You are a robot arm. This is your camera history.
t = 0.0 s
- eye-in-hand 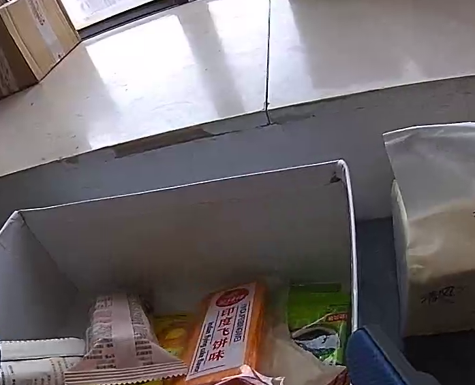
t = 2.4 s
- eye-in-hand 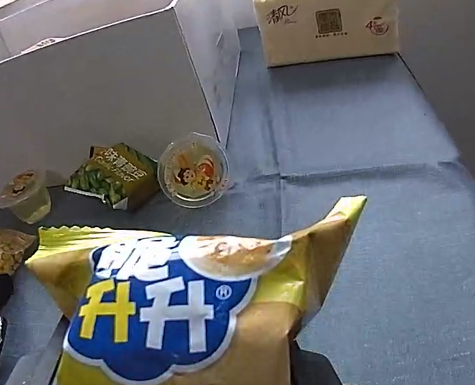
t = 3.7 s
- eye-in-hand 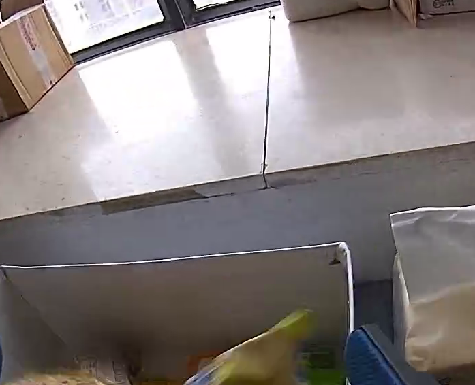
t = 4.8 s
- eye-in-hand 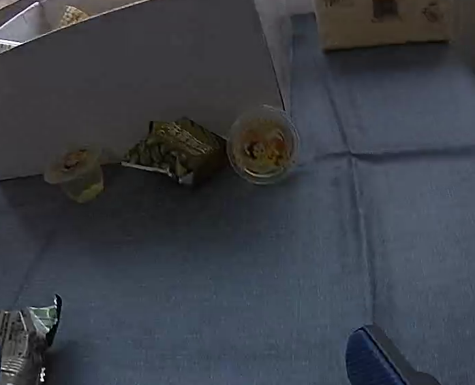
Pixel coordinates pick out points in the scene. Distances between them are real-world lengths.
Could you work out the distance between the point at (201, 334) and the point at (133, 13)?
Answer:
19.3 cm.
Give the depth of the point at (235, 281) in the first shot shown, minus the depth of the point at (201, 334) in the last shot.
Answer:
14.9 cm.
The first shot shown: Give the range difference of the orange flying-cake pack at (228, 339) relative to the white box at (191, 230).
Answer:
-6.9 cm.
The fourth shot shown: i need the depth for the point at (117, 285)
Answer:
23.1 cm.
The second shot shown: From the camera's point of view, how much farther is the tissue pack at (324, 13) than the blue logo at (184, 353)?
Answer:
28.3 cm.
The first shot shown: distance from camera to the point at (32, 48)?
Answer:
67.1 cm.
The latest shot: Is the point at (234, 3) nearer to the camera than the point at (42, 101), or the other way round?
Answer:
The point at (234, 3).
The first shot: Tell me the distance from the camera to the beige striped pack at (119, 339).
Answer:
23.1 cm.
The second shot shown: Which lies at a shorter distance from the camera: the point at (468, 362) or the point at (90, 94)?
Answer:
The point at (468, 362).
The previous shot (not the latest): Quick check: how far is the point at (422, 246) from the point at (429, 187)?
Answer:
7.9 cm.
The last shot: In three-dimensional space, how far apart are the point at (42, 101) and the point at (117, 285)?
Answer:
16.2 cm.
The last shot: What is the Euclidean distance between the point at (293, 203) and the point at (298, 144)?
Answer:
4.1 cm.
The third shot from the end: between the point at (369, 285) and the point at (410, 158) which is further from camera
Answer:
The point at (410, 158).
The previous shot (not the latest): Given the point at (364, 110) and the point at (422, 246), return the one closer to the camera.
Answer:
The point at (422, 246).
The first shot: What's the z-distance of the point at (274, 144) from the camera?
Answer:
34.4 cm.
